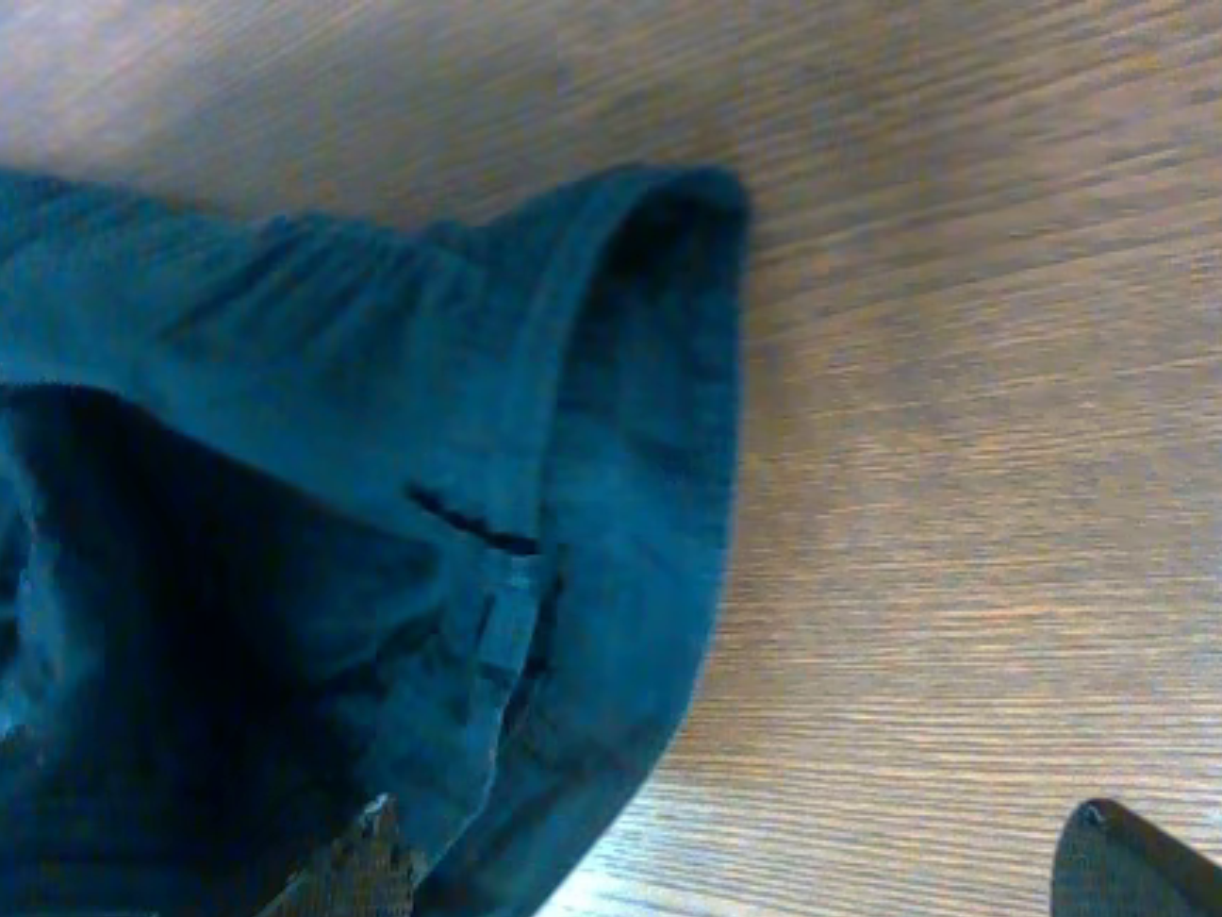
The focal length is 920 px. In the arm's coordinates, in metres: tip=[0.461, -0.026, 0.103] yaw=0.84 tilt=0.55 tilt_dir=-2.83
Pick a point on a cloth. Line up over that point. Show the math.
Cloth: at (233, 406)
Spot straight below the gripper: (985, 597)
Error right in the picture ~ -0.166 m
Error up in the picture ~ 0.037 m
Picture right, in the arm's axes = (cos(yaw), sin(yaw)) = (cos(0.84), sin(0.84)) = (0.667, 0.745)
Picture up, in the arm's axes = (-sin(yaw), cos(yaw)) = (-0.745, 0.667)
Move = error right * picture right + error up * picture up = -0.166 * (0.667, 0.745) + 0.037 * (-0.745, 0.667) = (-0.138, -0.099) m
Target = tip + move = (0.461, -0.026) + (-0.138, -0.099) = (0.323, -0.125) m
Distance to move = sqrt((-0.138)**2 + (-0.099)**2) = 0.170 m
Lined up to begin with (within 0.02 m)? 0.170 >= 0.02, so no
